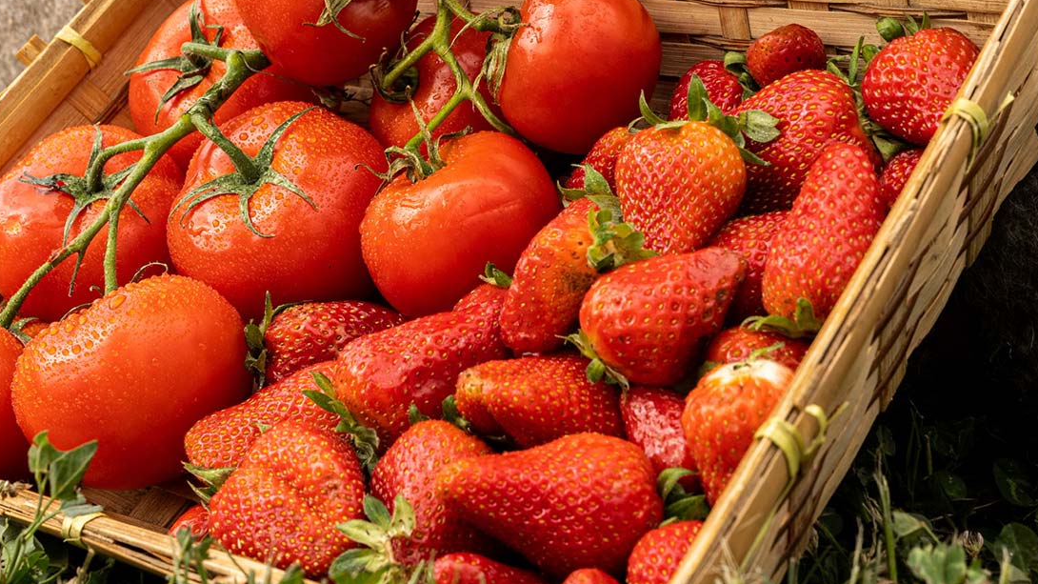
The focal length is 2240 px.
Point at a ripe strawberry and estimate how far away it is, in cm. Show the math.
Location: (561, 500)
Endpoints: (440, 493), (663, 506)
Size in the image = sqrt((663 - 440)**2 + (506 - 493)**2) = 223 px
Real size ~ 5.8 cm
Distance = focal length * real size / size in the image = 2240 * 5.8 / 223 = 58.3 cm
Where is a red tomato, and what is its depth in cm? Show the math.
Location: (134, 378)
Endpoints: (24, 432), (241, 323)
Size in the image = sqrt((241 - 24)**2 + (432 - 323)**2) = 243 px
Real size ~ 7.3 cm
Distance = focal length * real size / size in the image = 2240 * 7.3 / 243 = 67.3 cm
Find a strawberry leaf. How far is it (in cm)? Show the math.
Location: (344, 420)
Endpoints: (313, 374), (376, 462)
Size in the image = sqrt((376 - 313)**2 + (462 - 374)**2) = 108 px
Real size ~ 3.0 cm
Distance = focal length * real size / size in the image = 2240 * 3.0 / 108 = 62.2 cm
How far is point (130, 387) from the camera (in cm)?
66.8
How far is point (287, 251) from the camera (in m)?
0.705
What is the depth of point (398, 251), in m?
0.672
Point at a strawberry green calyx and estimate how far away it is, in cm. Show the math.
Location: (719, 120)
Endpoints: (641, 102), (778, 135)
Size in the image = sqrt((778 - 641)**2 + (135 - 102)**2) = 141 px
Real size ~ 4.1 cm
Distance = focal length * real size / size in the image = 2240 * 4.1 / 141 = 65.1 cm
